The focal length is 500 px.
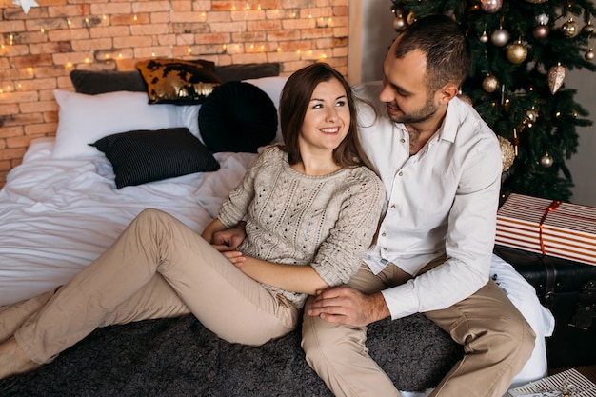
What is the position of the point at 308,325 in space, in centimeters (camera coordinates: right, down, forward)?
(3, 33, 129)

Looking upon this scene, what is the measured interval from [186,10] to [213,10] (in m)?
0.17

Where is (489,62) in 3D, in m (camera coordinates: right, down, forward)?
(0.84, -0.59, 2.18)

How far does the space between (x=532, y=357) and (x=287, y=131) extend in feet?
3.22

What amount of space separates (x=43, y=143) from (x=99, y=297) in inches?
77.5

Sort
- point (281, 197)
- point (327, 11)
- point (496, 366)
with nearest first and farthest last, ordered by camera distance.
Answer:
point (496, 366)
point (281, 197)
point (327, 11)

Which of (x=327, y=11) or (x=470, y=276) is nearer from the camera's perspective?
(x=470, y=276)

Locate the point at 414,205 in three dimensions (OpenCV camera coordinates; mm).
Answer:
(345, 20, 1474)

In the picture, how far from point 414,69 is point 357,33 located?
206 cm

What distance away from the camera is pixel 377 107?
1.60 meters

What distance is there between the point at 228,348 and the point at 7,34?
2.73 m

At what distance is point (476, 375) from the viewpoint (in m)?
1.24

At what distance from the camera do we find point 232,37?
3.29m

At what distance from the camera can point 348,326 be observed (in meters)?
1.28

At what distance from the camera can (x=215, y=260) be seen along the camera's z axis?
1.32 m

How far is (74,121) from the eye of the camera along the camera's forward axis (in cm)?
264

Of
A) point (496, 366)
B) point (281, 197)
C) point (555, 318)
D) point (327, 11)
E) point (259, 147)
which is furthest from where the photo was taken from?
point (327, 11)

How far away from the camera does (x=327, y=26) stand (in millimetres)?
3416

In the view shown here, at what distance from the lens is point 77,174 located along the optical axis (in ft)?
7.80

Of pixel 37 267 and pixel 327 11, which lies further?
pixel 327 11

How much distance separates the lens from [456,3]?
82.8 inches

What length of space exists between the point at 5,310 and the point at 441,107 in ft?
4.24
